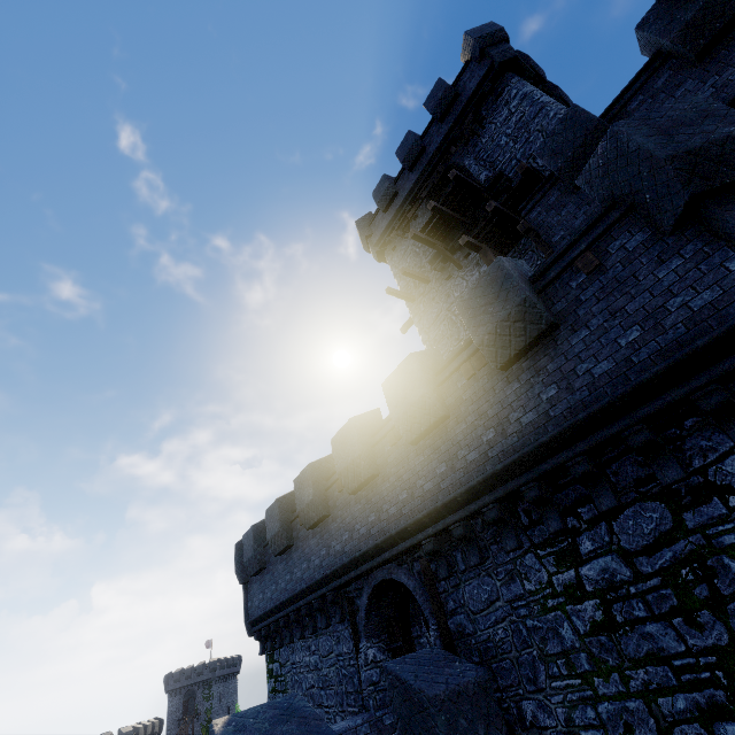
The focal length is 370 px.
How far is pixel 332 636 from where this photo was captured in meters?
11.5

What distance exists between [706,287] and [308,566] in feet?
41.9

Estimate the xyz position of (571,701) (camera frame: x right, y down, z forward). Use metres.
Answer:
(3.24, 5.30, 5.84)

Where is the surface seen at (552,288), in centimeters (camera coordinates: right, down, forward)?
(339, -144, 671)

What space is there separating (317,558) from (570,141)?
46.4 ft

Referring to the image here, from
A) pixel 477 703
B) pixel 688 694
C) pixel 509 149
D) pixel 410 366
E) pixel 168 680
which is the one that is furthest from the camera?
pixel 168 680

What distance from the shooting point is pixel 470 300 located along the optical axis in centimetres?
765

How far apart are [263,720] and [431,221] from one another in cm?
1557

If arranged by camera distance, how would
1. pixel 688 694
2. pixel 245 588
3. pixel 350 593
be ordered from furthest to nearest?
pixel 245 588 > pixel 350 593 > pixel 688 694

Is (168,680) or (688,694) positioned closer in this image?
(688,694)

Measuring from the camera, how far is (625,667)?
5.34 metres

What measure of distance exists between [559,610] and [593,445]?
9.56 ft

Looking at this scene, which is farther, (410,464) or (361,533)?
(361,533)

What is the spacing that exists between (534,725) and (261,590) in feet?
40.4

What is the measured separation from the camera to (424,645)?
35.6 ft

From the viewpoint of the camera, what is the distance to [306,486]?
12.5m

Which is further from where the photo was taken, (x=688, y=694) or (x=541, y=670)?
(x=541, y=670)

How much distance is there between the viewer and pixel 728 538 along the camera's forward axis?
4680mm

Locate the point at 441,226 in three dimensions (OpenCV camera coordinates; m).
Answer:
(3.16, -6.00, 15.66)

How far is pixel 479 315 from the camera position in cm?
738

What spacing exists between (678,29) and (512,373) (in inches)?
322

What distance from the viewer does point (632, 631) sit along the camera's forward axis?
5.34 m

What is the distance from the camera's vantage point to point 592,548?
594 cm
